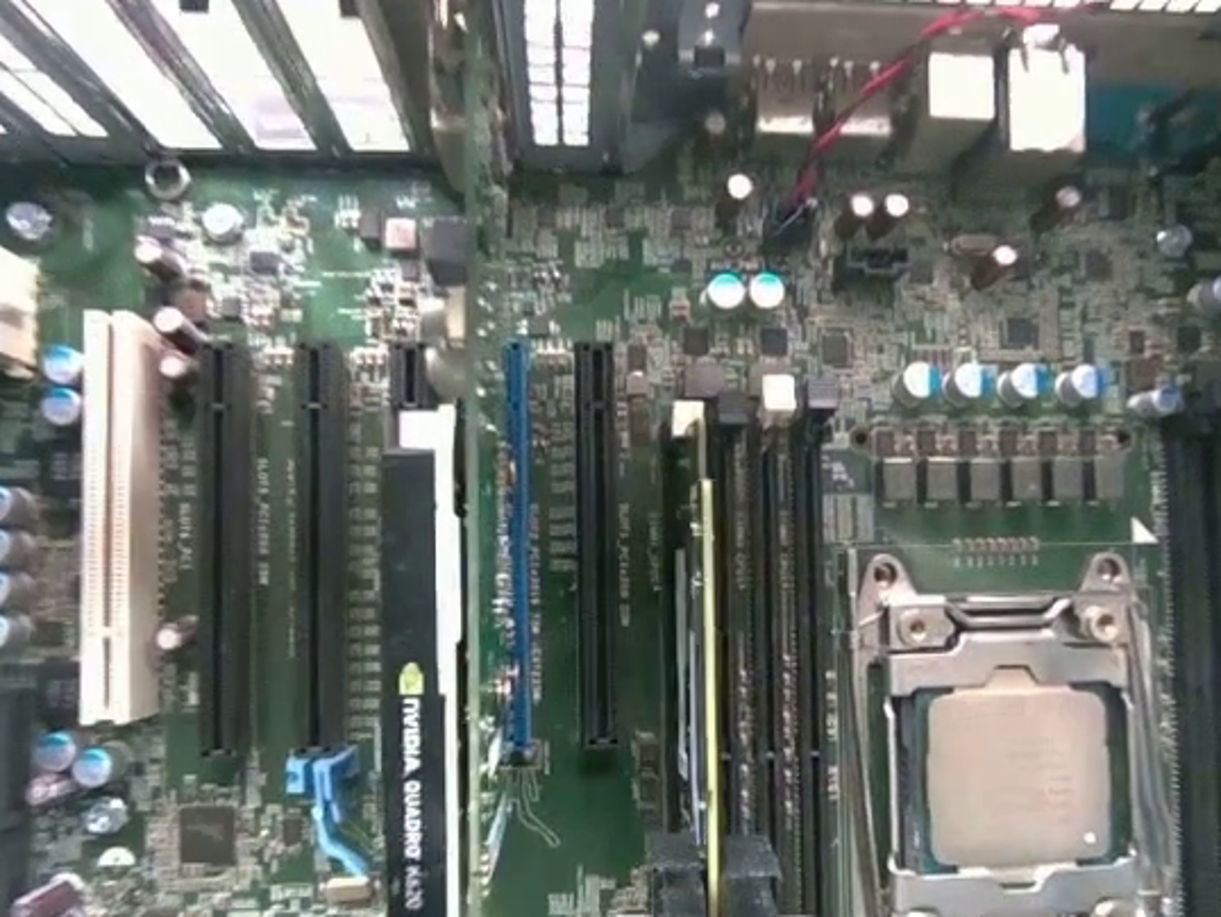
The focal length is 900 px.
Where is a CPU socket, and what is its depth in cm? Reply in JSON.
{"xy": [1020, 813], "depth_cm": 20.7}
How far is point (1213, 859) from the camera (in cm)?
21.5
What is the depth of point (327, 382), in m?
0.194
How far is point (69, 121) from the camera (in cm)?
18.5
